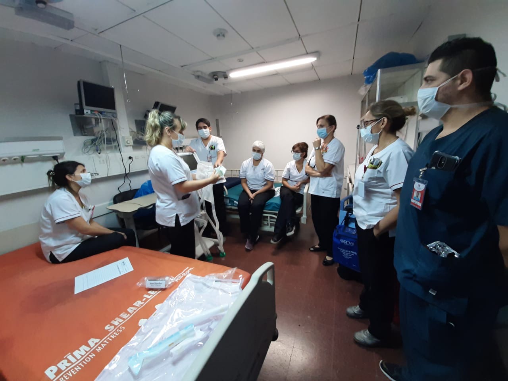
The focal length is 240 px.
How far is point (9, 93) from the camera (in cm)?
196.4
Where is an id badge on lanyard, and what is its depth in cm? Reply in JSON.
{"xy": [418, 190], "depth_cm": 87.9}
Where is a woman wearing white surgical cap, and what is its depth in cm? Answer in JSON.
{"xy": [254, 192], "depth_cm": 285.3}
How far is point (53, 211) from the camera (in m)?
1.571
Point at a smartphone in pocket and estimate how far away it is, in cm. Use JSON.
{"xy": [444, 161], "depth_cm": 80.3}
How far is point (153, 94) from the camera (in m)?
3.237
